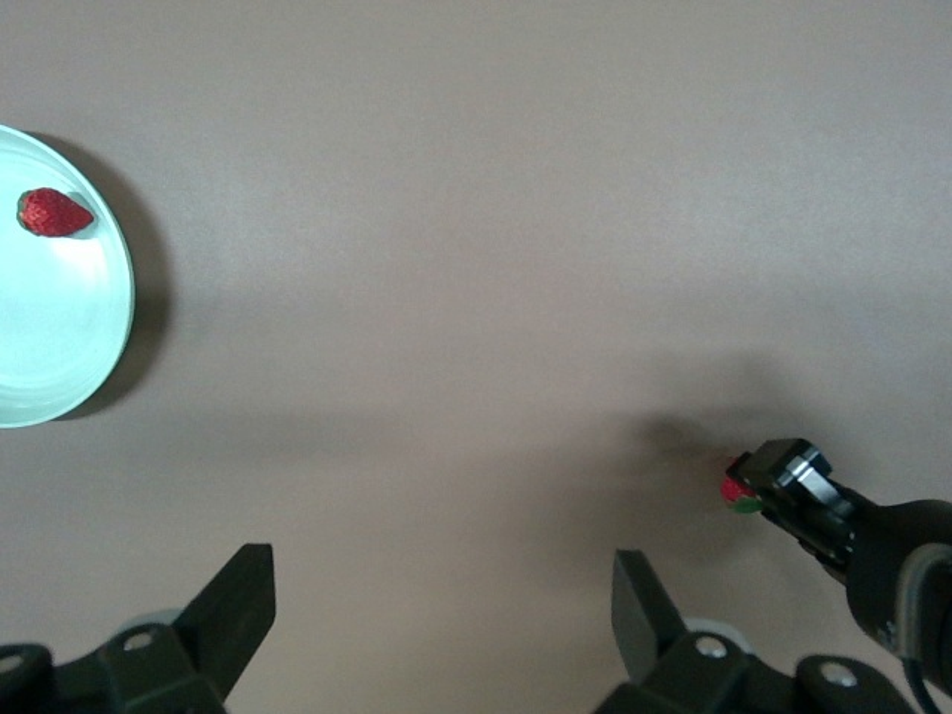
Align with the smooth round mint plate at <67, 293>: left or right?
Left.
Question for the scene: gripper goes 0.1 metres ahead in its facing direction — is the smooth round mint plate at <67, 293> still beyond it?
Yep.
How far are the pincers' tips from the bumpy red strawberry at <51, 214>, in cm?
36.0 centimetres.
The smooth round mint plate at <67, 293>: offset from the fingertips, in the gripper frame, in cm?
Left by 27.2 centimetres, up by 9.0 centimetres, forward by 23.4 centimetres.
